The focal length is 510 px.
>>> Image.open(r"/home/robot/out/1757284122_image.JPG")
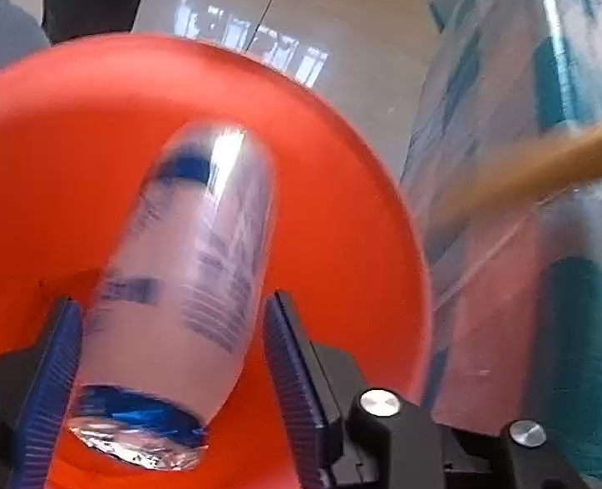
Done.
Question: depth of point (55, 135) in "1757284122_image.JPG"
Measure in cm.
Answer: 20.0

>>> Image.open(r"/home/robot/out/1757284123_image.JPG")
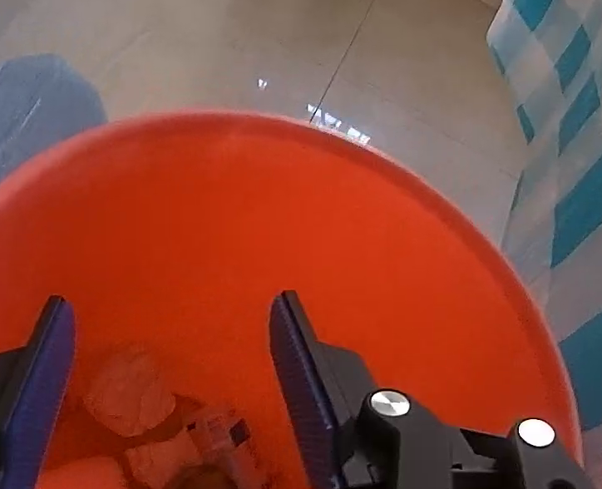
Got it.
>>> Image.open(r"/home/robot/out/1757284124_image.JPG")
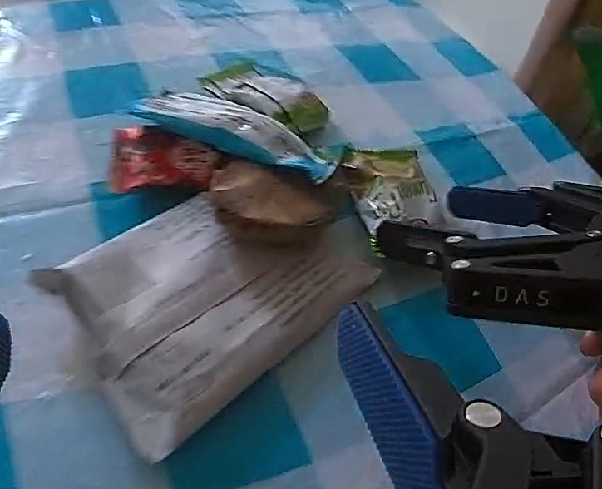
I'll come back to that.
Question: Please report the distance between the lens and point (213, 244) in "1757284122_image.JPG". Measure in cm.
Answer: 11.6

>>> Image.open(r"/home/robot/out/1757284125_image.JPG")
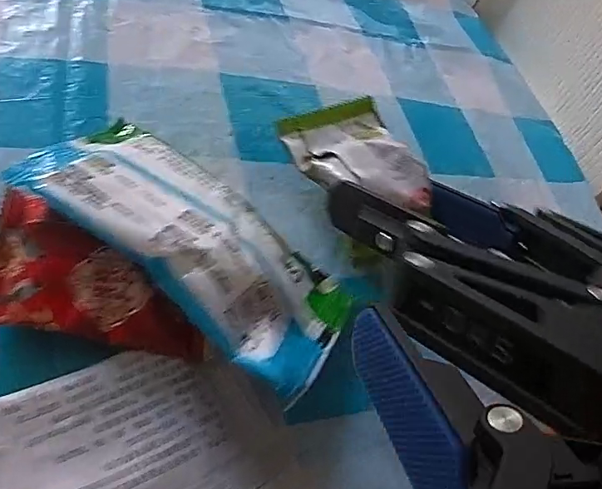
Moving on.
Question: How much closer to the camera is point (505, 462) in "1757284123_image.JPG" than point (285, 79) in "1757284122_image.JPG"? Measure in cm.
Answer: 14.7

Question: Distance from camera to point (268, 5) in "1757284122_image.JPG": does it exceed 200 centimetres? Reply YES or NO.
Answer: NO

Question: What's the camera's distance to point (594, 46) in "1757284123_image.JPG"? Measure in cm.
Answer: 35.3

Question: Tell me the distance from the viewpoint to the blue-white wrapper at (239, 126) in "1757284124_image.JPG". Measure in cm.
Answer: 25.1

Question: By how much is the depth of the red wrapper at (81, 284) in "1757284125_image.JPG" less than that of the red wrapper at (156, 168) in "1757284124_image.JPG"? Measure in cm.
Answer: 10.2

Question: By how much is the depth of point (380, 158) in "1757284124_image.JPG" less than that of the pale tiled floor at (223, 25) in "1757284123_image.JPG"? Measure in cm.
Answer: 72.5

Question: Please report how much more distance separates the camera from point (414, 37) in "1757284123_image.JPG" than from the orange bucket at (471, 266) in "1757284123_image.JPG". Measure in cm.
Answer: 110.3

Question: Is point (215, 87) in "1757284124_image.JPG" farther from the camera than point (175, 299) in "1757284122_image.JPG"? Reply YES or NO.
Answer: YES

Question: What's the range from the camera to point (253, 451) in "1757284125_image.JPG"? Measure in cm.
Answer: 15.0

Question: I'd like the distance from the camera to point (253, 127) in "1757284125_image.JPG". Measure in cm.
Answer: 23.2

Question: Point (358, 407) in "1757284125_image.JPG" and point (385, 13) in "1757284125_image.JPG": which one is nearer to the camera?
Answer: point (358, 407) in "1757284125_image.JPG"

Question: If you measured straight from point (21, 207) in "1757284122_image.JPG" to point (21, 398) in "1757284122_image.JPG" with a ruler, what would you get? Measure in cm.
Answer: 15.9

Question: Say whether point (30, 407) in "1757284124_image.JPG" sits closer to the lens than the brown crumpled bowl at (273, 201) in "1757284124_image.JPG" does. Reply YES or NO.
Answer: YES

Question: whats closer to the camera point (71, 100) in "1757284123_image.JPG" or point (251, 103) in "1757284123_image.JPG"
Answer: point (71, 100) in "1757284123_image.JPG"

